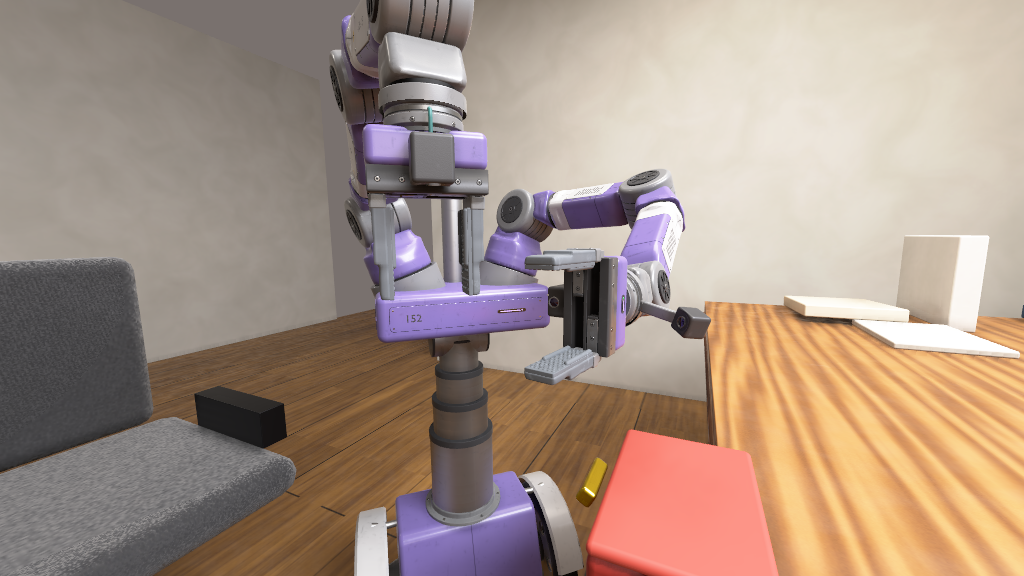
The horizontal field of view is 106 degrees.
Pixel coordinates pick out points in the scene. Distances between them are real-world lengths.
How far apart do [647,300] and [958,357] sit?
1.03m

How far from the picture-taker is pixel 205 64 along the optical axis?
3.67 m

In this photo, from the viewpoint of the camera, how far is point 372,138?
284mm

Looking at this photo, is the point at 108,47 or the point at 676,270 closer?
the point at 676,270

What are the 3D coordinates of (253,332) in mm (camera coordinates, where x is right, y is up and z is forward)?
(-2800, -482, 4186)

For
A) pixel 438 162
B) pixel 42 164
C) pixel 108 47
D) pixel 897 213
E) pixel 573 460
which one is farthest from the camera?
pixel 108 47

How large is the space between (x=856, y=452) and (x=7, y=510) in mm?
1423

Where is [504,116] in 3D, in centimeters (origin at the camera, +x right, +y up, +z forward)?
(-5.5, 124.8, 281.2)

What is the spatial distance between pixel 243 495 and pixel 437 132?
875 mm

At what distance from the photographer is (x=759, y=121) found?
2.16 meters

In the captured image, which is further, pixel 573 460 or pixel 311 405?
pixel 311 405

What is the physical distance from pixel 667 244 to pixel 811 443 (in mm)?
348

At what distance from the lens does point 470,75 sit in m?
2.89

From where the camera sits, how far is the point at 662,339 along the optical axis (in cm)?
253.0

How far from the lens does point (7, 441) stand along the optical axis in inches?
34.28

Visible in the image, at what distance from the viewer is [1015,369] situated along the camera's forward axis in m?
0.82

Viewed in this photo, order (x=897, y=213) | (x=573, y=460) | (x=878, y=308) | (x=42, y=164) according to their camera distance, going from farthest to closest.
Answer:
(x=42, y=164)
(x=897, y=213)
(x=573, y=460)
(x=878, y=308)

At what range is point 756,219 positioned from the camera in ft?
7.29

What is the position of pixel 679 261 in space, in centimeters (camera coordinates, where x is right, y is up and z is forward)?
(105.2, 16.6, 242.7)

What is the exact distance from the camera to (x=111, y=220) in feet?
10.29

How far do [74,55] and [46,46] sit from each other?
13.9cm

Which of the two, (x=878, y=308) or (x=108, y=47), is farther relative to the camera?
(x=108, y=47)

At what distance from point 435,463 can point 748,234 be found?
216.3 centimetres
